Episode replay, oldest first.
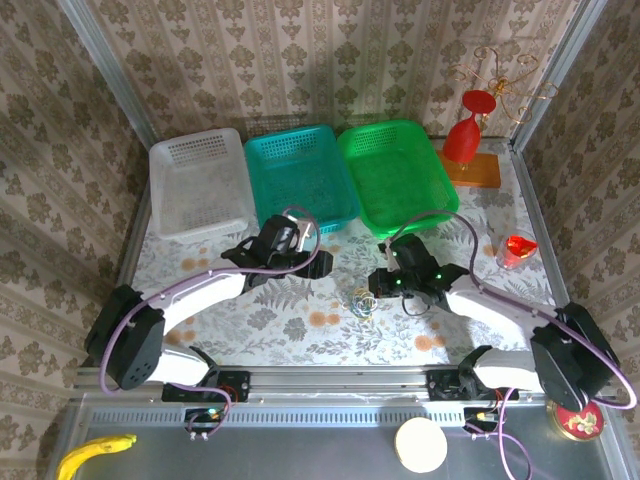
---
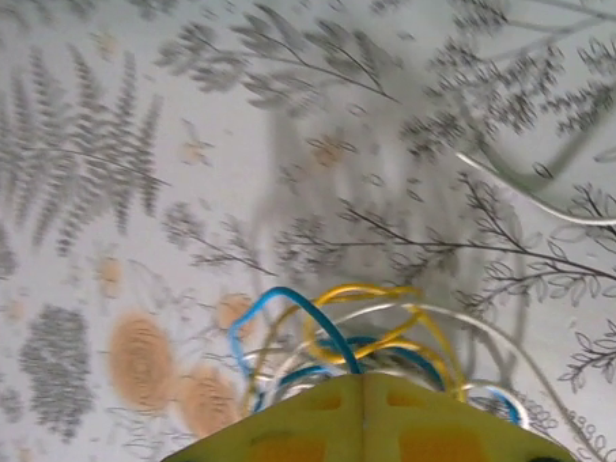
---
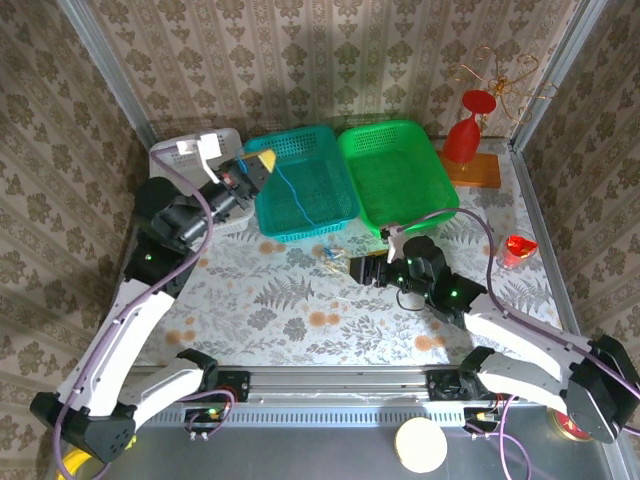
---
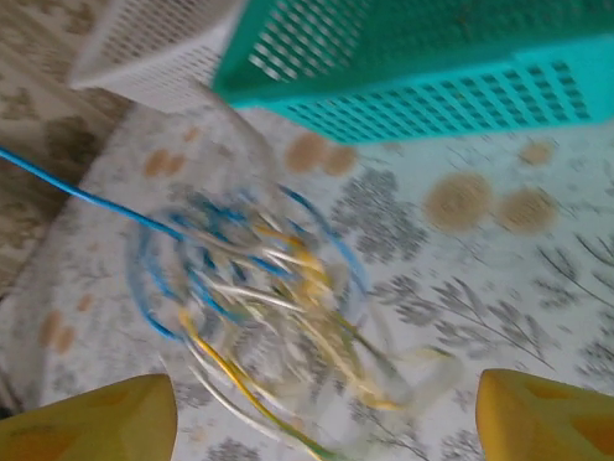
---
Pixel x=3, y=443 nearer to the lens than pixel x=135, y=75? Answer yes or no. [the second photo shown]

no

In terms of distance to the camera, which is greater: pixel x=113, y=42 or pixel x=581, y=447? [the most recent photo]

Pixel x=113, y=42 is farther.

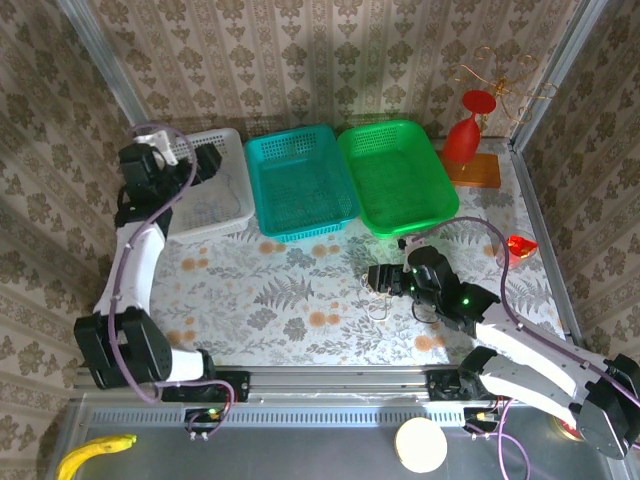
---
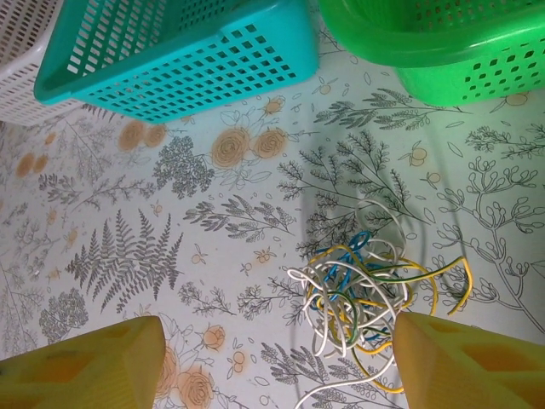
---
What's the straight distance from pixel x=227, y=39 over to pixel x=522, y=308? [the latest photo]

Approximately 9.3 inches.

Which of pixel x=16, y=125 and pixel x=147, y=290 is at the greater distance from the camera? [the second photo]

Pixel x=16, y=125, by depth.

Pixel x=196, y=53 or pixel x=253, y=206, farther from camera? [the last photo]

Pixel x=253, y=206 is the more distant one.

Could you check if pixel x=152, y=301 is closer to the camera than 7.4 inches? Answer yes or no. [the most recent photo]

no

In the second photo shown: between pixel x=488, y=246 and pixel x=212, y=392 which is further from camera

Pixel x=212, y=392 is the more distant one.

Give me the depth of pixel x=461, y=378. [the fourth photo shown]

9.7 inches from the camera.

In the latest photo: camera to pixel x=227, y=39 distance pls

Looks like 8.8 inches.

